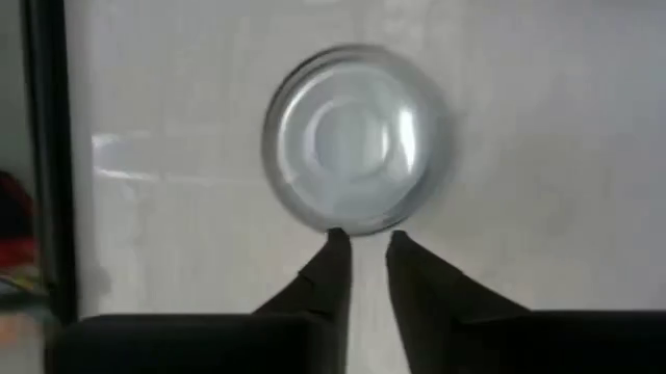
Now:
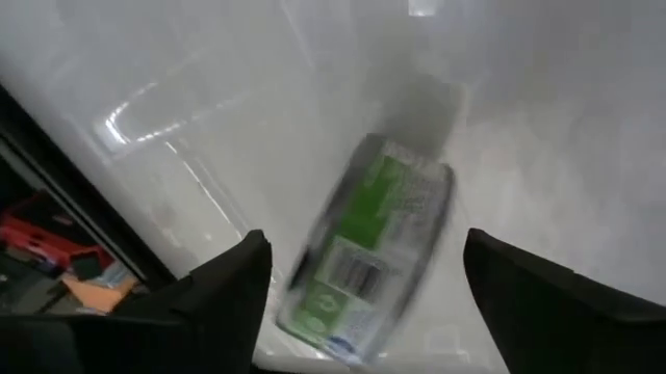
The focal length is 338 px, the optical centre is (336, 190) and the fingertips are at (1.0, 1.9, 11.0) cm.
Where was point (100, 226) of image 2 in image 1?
[52, 219]
